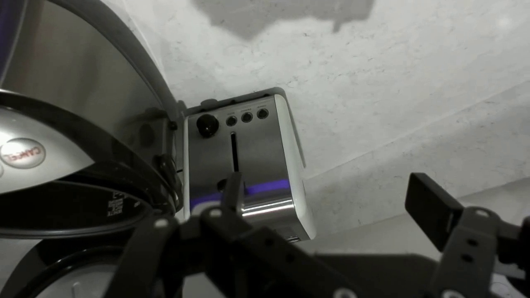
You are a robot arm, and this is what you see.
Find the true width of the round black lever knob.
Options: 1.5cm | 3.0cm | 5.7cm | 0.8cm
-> 3.0cm
